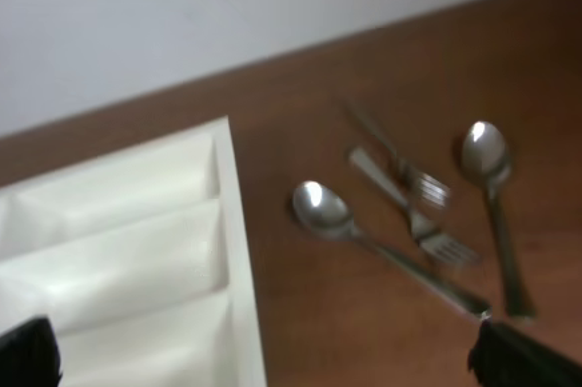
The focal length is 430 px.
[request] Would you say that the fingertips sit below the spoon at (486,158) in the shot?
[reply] yes
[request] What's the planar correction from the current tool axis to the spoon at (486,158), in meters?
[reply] right by 0.203 m / down by 0.075 m
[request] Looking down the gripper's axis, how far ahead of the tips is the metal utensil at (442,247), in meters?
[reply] approximately 0.235 m
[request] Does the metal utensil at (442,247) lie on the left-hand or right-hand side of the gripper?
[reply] right
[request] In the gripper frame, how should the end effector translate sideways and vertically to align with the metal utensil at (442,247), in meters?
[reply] right by 0.147 m / down by 0.129 m
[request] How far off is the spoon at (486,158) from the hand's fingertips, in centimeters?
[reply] approximately 37.2 cm
